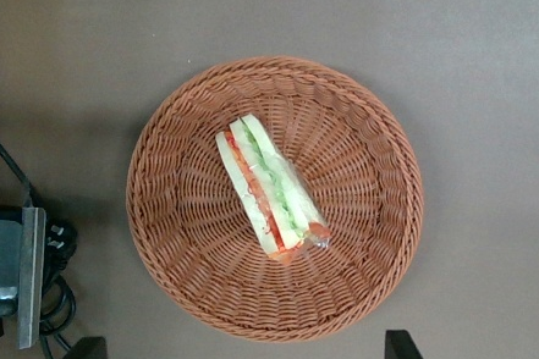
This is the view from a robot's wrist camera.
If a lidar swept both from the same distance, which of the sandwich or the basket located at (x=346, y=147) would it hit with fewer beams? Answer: the sandwich
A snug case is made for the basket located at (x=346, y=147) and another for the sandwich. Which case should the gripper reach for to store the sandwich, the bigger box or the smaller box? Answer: the smaller box
